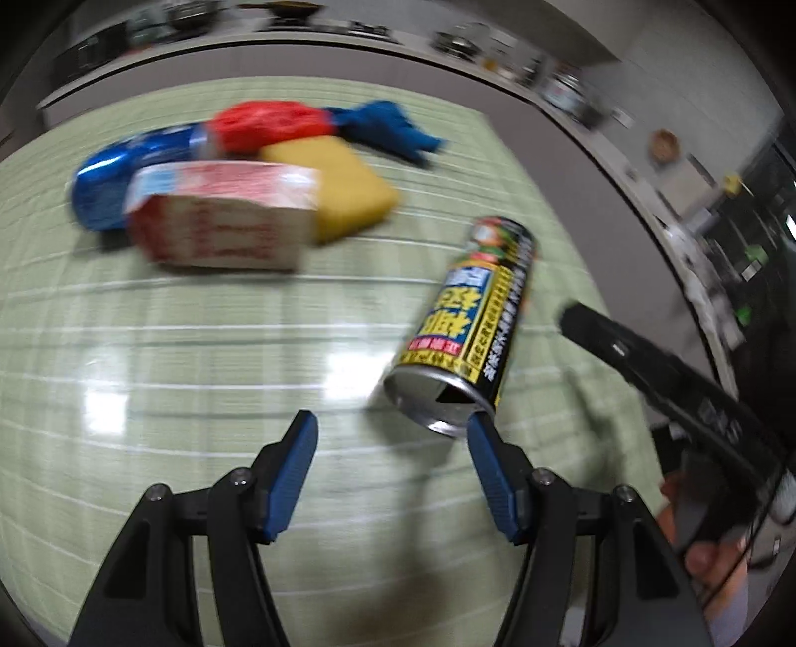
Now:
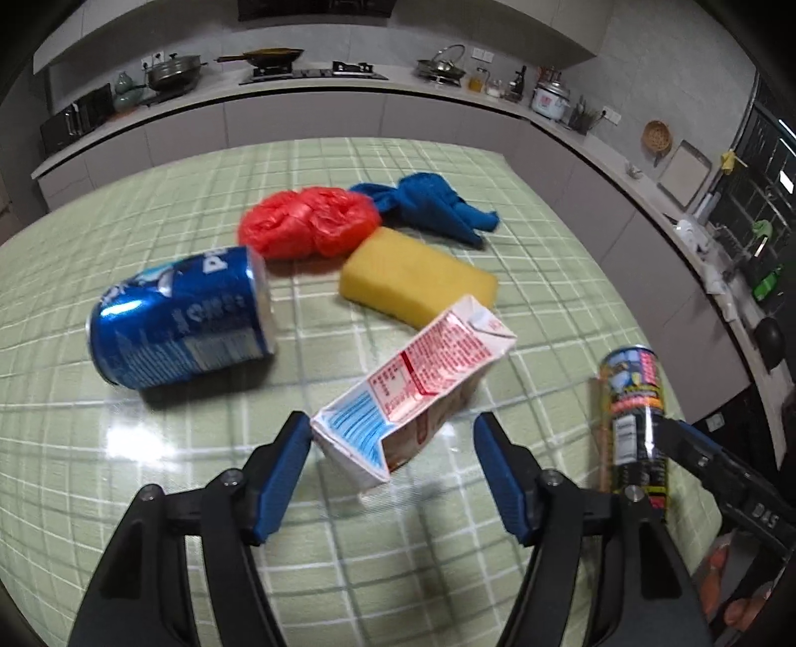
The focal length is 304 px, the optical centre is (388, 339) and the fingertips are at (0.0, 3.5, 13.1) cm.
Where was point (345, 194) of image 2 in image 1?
[308, 107]
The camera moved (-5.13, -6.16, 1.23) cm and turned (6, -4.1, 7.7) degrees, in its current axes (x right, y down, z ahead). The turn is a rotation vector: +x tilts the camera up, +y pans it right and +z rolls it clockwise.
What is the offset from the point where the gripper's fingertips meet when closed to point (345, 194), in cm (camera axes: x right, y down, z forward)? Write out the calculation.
Same point in image 1: (308, 107)
Lens distortion: too large to triangulate
Estimated depth: about 22.1 cm
Right of the camera: about -3.4 cm
Down from the camera: about -11.5 cm
From the fingertips = (right, down, depth) - fingertips = (-3.4, -11.5, 22.1) - (0.0, 3.5, 13.1) = (-3.4, -15.0, 9.0) cm
Is that point where the fingertips would close? no
